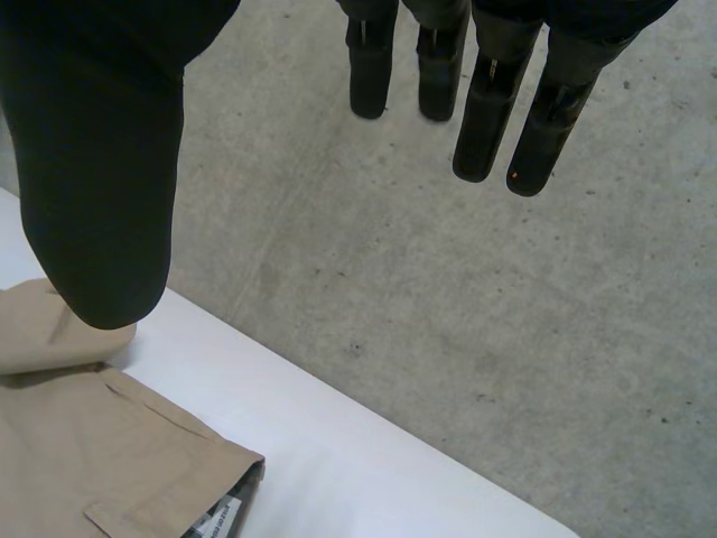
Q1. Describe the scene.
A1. Black robotic fingers hang into view from the top, above a grey floor. Below them is a white surface with a folded tan fabric item on it, and a printed tag shows at the fabric's edge.

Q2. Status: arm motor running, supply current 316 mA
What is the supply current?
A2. The supply current is 316 mA.

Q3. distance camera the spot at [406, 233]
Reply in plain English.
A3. The z-distance from the camera to the spot at [406, 233] is 67.8 centimeters.

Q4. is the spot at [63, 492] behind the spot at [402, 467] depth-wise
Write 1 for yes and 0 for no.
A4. 0

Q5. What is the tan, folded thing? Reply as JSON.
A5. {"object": "folded fabric item"}

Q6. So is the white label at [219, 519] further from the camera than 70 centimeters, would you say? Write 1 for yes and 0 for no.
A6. 0

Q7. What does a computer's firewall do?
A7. It filters network traffic to block unwanted connections.

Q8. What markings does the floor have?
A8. The floor has small dark specks and faint mottled streaks.

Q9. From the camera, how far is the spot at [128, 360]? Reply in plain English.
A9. From the viewpoint of this photo, the spot at [128, 360] is 51.1 centimeters away.

